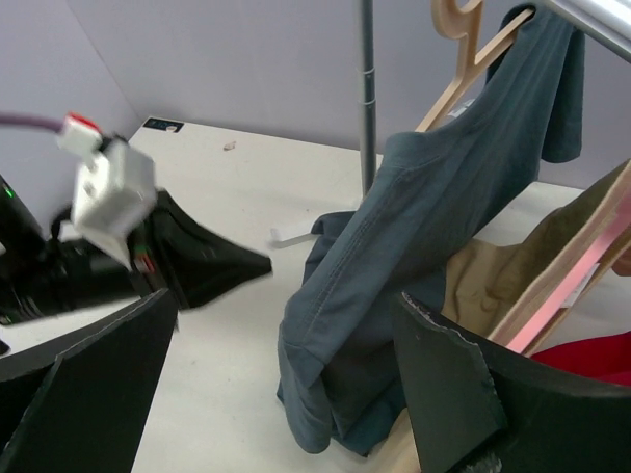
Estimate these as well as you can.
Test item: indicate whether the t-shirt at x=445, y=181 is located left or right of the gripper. Right
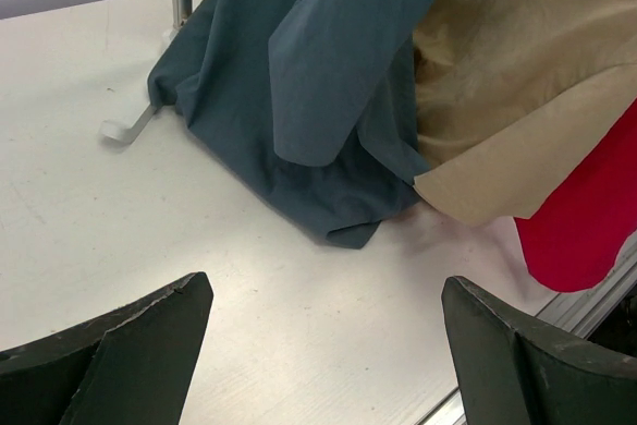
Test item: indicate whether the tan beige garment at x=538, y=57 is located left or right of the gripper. Right
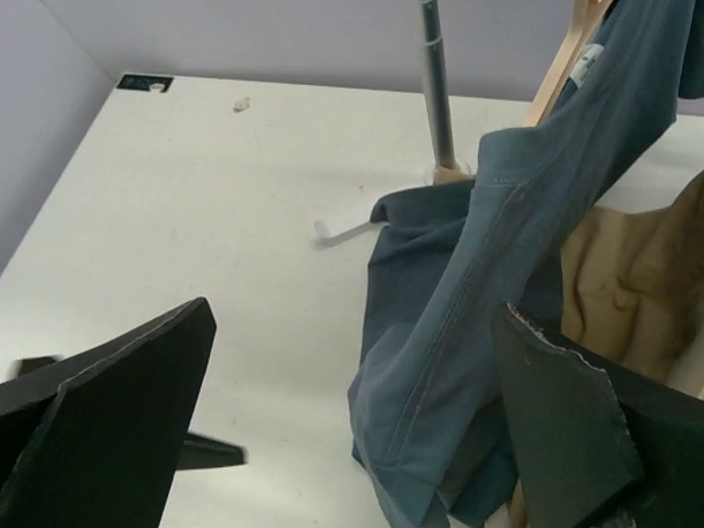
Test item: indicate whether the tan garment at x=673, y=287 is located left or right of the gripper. Right
